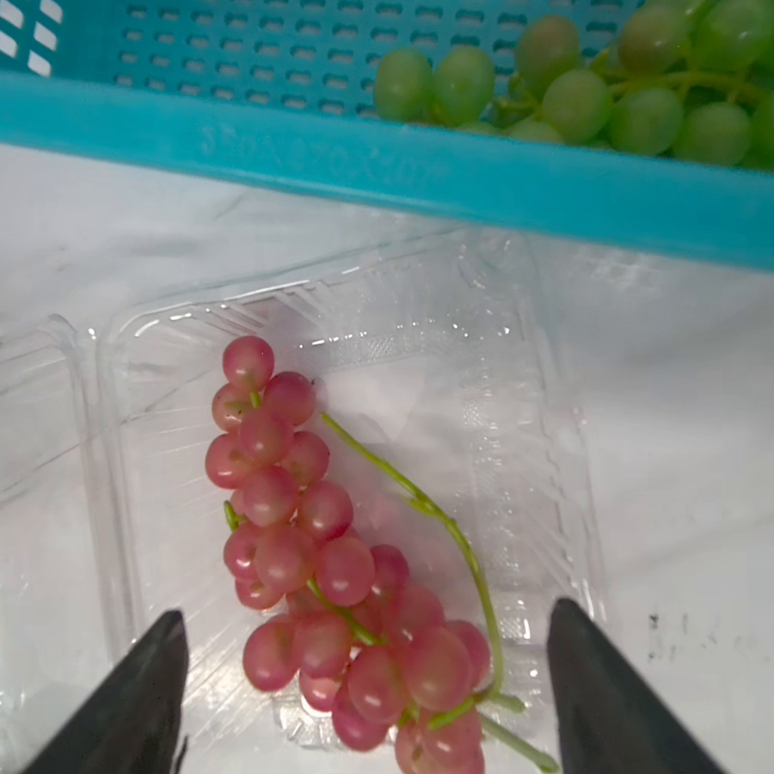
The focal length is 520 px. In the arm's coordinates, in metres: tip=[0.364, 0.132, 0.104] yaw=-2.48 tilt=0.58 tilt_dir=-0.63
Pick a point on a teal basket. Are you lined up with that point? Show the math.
Teal basket: at (170, 41)
Spot straight below the gripper: (411, 531)
Offset right in the image: about -0.098 m
Offset up in the image: about 0.183 m
Image right, in the arm's axes = (cos(yaw), sin(yaw)) = (cos(-2.48), sin(-2.48)) = (-0.789, -0.614)
Image up, in the arm's axes = (-sin(yaw), cos(yaw)) = (0.614, -0.789)
Move = offset right * image right + offset up * image up = -0.098 * (-0.789, -0.614) + 0.183 * (0.614, -0.789) = (0.190, -0.084) m
Target = tip + move = (0.364, 0.132) + (0.190, -0.084) = (0.554, 0.048) m
Length of the move = sqrt(0.190^2 + (-0.084)^2) = 0.208 m
Lined up (within 0.02 m)? 0.208 >= 0.02, so no
